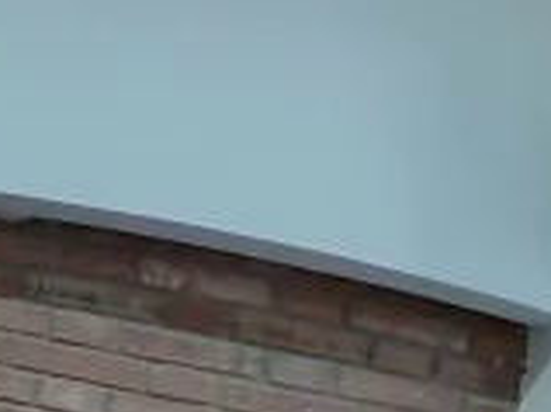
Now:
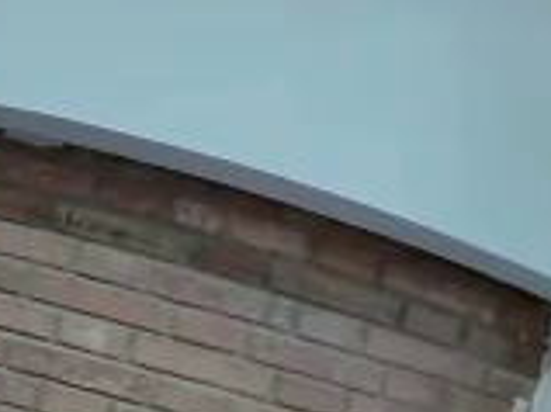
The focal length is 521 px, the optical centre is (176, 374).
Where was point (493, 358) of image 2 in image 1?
[469, 386]
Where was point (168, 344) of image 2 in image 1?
[143, 400]
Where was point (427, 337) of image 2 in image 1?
[400, 372]
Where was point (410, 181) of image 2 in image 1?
[361, 224]
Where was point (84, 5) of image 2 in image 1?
[37, 85]
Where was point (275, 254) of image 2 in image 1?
[240, 305]
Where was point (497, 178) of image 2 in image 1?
[450, 210]
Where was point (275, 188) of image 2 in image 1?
[231, 244]
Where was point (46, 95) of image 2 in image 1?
[6, 175]
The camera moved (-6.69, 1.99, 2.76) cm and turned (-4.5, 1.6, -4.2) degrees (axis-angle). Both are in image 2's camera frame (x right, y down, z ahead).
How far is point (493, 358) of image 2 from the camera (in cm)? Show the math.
Same point in image 1: (469, 386)
Lens distortion: too large to triangulate
Depth by eye: about 84.2 cm
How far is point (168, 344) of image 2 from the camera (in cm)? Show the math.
Same point in image 1: (143, 400)
Lens distortion: small
With the camera's turn undone = (143, 400) rotated by (4.5, -1.6, 4.2) degrees = (128, 356)
Parallax in x = 128 - 168 = -40 px
Pixels from centre = 128 - 176 = -48 px
Depth = (focal length * move right - pixels from centre * move ahead) / parallax = (521 * (-6.69) - (-48) * 2.76) / (-40) = (-3485.49 - (-132.48)) / (-40) = -3353.01 / (-40) = 83.8 cm
